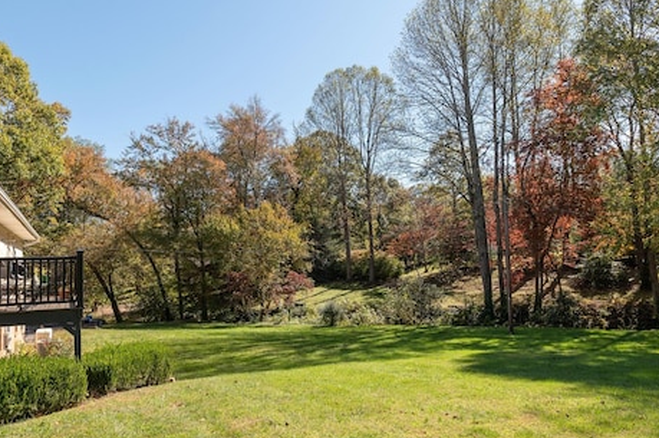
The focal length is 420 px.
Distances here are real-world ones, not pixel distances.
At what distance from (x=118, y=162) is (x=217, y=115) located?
6387 millimetres

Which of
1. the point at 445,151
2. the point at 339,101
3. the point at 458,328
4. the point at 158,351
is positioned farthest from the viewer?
the point at 339,101

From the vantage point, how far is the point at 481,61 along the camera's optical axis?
60.4 feet

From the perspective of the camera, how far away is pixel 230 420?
513 cm

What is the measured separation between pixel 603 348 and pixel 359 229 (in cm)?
2338

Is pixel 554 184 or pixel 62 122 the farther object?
pixel 62 122

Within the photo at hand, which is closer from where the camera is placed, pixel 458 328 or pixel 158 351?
pixel 158 351

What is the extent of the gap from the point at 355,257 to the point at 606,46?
2001cm

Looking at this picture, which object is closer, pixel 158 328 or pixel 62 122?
pixel 158 328

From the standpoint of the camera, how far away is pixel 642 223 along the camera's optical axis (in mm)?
14857

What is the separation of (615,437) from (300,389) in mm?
4189

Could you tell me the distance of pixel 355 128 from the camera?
31.0 meters

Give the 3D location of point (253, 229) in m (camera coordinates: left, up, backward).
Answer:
(3.84, -0.51, -20.80)

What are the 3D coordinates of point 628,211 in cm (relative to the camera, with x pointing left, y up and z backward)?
(-1010, 22, -1506)

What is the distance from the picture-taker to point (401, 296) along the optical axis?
18472 millimetres

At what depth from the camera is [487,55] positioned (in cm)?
1825

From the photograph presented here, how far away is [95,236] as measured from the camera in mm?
20511

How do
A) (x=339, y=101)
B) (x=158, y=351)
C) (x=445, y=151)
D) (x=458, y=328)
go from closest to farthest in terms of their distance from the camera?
(x=158, y=351) → (x=458, y=328) → (x=445, y=151) → (x=339, y=101)

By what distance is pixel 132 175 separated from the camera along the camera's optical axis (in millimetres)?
22321

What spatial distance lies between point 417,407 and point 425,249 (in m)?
21.0

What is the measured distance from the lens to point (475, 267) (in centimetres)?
2655

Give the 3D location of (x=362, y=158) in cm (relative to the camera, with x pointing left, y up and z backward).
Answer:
(-235, 443, -3153)

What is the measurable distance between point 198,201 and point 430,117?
12494 mm
